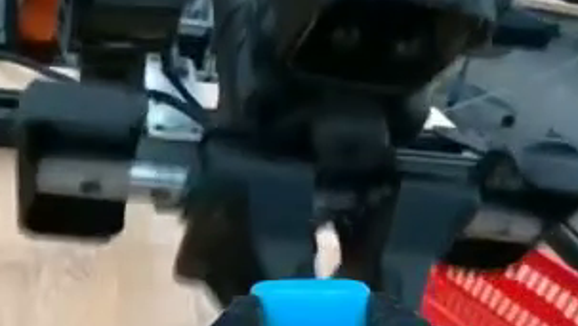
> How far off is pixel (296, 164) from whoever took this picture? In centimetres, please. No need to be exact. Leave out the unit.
17
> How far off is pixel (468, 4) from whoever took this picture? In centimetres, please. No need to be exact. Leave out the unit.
16
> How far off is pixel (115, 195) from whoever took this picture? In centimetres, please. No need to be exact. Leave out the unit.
18
